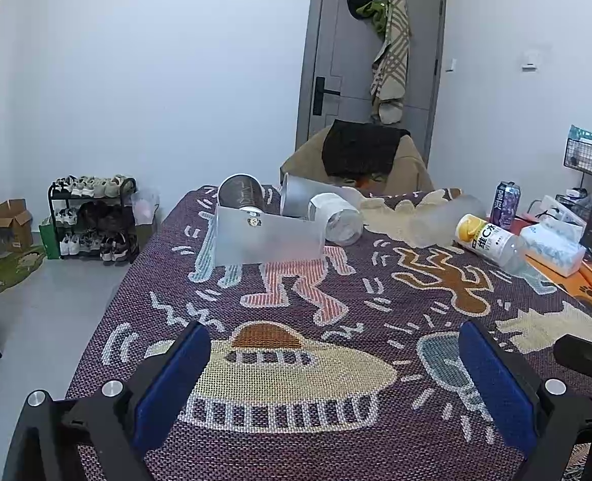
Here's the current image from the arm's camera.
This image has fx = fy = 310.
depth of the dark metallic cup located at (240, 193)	20 inches
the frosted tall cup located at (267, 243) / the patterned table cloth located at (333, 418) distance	10 inches
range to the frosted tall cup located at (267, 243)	17 inches
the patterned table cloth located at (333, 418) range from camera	9 inches
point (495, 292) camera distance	15 inches
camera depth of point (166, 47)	60 inches
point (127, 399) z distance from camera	3 inches
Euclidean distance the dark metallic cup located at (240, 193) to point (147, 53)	67 inches
